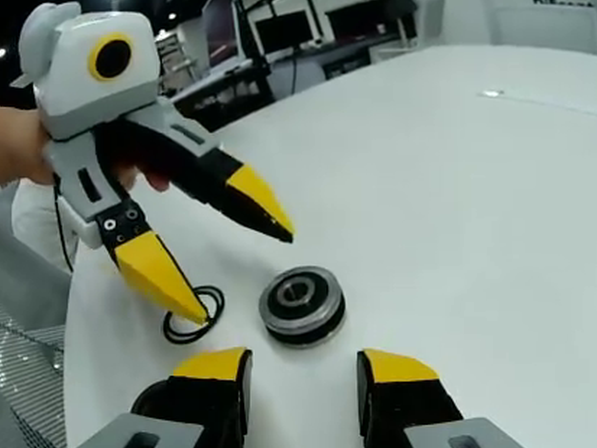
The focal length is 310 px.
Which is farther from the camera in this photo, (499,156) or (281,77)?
(281,77)

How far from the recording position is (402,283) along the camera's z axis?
0.16 metres

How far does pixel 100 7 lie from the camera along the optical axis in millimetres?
2555

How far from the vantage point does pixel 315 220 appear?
0.754 ft

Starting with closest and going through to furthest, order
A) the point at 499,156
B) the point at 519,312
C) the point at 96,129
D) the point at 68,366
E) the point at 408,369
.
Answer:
the point at 408,369 → the point at 519,312 → the point at 96,129 → the point at 68,366 → the point at 499,156

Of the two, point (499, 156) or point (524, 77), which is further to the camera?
point (524, 77)

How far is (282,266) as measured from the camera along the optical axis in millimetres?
199

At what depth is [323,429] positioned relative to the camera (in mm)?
105

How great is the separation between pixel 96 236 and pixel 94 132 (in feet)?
0.21

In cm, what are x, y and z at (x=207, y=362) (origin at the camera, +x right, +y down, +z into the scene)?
(-3.0, 4.7, 9.2)

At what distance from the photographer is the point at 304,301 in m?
0.14

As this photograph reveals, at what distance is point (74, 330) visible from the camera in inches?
7.81

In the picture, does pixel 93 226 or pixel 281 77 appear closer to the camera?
pixel 93 226

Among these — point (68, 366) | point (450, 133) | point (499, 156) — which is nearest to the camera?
point (68, 366)

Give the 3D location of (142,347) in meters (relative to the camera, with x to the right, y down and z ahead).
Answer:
(-0.101, 0.082, 0.169)

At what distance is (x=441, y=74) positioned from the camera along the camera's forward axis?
0.51 meters

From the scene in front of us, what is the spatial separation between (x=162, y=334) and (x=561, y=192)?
0.29 m

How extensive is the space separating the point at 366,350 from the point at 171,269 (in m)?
0.09

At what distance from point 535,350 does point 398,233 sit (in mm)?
114

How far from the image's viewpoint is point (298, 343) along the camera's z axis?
141 mm

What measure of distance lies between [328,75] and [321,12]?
2.33 m

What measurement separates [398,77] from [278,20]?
2238 mm

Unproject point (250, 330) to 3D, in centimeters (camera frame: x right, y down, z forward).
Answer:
(-2.6, 5.9, 16.2)
